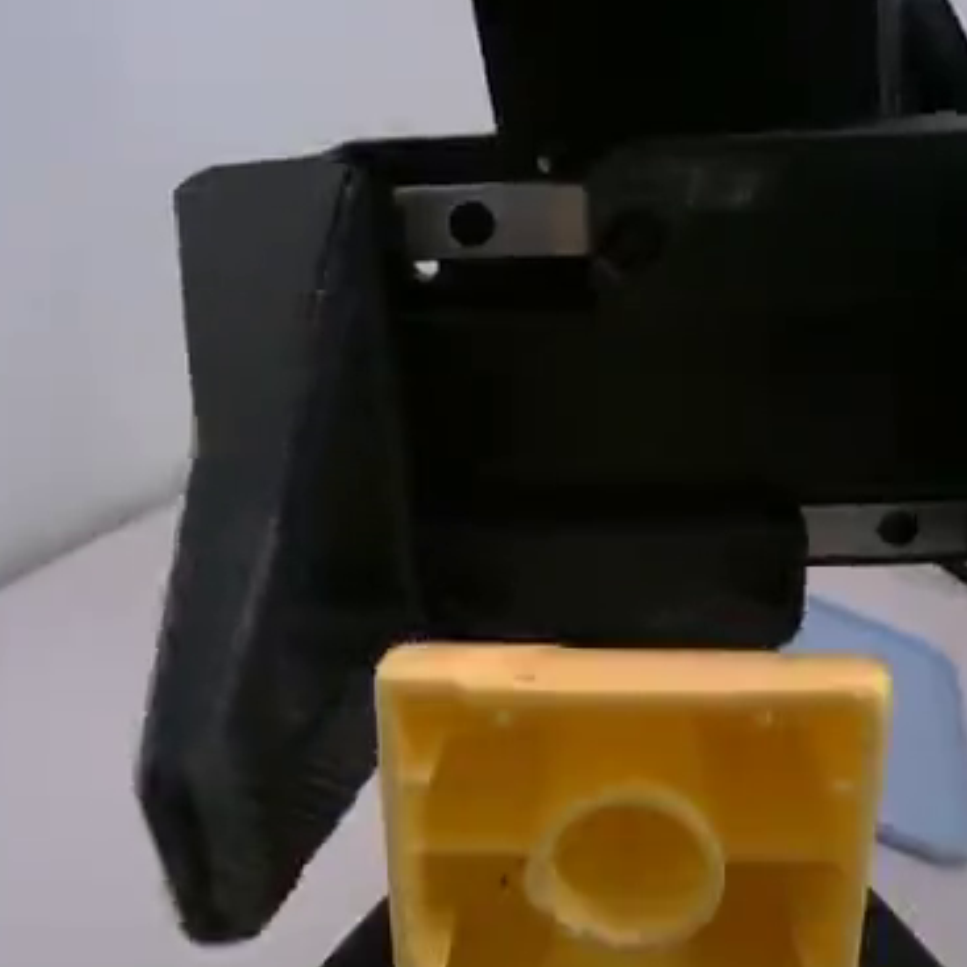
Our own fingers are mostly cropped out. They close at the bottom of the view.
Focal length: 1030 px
Operator: What distance is the block at 631,899 from the robot's fingertips, in cm?
Robot: 2.6 centimeters.
